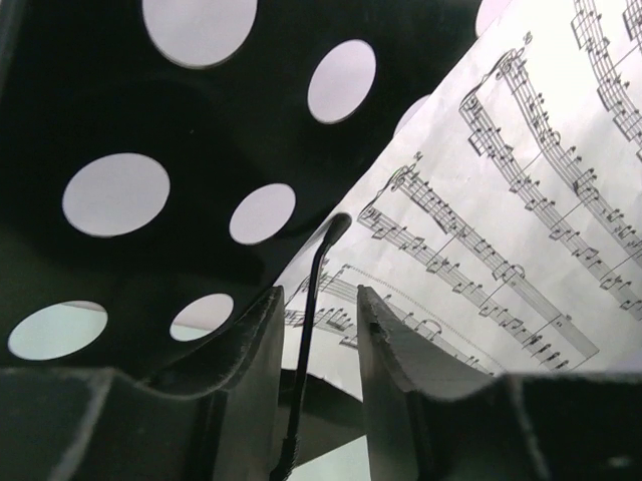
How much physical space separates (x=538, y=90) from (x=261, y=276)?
118 millimetres

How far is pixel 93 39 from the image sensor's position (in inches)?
2.76

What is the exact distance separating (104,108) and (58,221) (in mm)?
26

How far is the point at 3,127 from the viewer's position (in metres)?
0.071

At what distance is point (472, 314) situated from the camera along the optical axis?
209 millimetres

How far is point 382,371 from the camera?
78 mm

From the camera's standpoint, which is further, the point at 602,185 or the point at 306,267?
the point at 602,185

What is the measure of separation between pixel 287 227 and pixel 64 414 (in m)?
0.106

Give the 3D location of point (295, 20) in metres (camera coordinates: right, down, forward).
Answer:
(-0.005, -0.046, 0.091)

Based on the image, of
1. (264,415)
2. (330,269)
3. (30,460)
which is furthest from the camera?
(330,269)

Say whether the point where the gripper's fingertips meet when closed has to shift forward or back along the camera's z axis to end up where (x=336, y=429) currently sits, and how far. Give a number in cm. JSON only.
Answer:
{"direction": "forward", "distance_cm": 7.3}

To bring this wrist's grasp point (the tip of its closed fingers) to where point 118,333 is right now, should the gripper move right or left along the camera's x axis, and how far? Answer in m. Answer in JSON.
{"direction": "left", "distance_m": 0.057}

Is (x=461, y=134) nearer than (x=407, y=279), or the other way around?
(x=461, y=134)

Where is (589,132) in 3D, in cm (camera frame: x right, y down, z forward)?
(10.6, -4.2, 16.8)

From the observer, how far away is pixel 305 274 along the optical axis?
160mm

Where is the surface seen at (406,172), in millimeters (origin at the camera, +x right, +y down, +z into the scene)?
(30, -24, 152)

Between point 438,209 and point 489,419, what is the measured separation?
13.8cm

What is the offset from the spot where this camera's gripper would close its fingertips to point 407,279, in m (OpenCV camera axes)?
(0.037, -0.003, 0.035)

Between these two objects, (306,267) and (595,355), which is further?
(595,355)

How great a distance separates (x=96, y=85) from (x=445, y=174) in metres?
0.121

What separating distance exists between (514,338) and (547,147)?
0.106 meters

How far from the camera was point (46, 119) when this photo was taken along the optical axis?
7.4cm

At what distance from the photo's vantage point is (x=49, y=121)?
74mm

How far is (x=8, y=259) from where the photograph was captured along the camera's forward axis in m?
0.087

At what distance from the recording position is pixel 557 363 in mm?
240

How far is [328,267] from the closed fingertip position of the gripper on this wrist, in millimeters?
23

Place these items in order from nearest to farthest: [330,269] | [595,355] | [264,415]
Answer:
[264,415], [330,269], [595,355]
